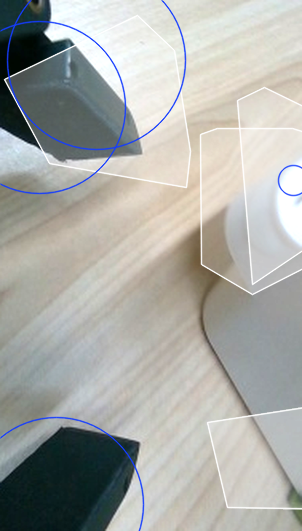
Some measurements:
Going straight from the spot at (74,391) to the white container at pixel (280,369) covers 68mm.
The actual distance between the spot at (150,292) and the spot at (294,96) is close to 135mm.
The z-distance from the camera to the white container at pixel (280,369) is 116mm.
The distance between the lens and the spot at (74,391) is 113mm.
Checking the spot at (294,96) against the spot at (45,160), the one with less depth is the spot at (45,160).
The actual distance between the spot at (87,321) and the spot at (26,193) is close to 46mm.
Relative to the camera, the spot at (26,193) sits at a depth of 106mm.
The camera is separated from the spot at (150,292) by 130mm.
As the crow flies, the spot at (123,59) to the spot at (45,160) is 52mm.
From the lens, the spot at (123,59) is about 127mm away.
